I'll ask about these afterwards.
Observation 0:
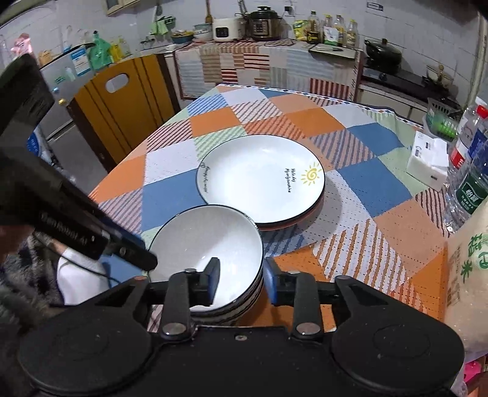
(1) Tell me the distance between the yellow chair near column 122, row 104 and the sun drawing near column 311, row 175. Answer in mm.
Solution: Approximately 666 millimeters.
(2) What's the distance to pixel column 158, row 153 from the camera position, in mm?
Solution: Approximately 507 millimeters.
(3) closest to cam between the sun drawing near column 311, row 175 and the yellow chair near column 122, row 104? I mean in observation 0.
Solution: The sun drawing.
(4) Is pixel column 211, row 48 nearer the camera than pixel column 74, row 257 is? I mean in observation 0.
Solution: No.
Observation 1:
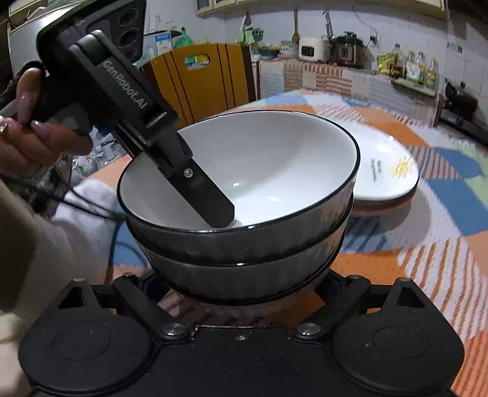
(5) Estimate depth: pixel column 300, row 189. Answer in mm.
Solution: Approximately 142 millimeters.
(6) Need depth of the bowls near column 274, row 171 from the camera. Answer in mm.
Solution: Approximately 152 millimeters.
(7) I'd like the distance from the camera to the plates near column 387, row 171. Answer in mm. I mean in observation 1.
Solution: Approximately 253 millimeters.
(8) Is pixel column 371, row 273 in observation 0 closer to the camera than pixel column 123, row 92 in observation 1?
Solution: No.
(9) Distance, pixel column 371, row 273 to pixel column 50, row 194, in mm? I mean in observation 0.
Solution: Approximately 356 millimeters.
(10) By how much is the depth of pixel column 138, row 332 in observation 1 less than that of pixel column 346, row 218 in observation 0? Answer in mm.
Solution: 288 millimeters.
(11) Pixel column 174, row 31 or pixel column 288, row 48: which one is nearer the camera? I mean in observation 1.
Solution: Pixel column 174, row 31.
